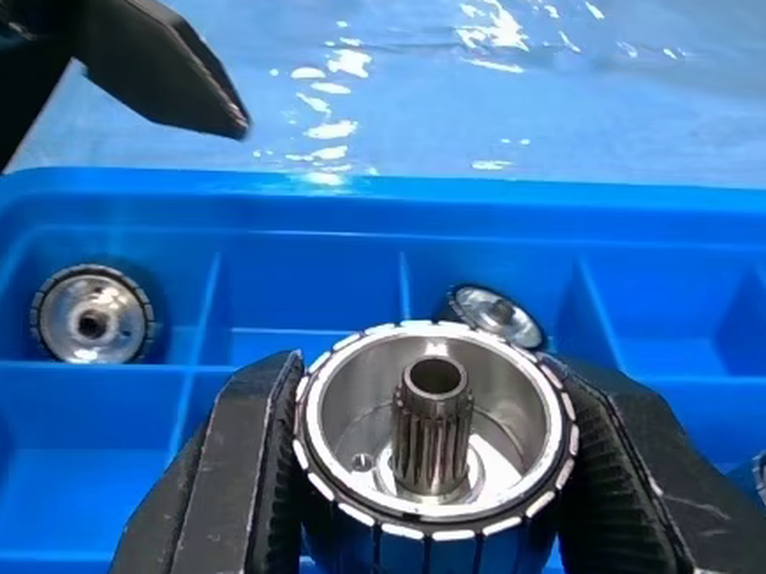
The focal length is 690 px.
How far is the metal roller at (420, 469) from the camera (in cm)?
7.8
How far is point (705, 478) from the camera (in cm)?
6.7
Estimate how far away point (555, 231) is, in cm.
19.0
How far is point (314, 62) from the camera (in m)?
0.389
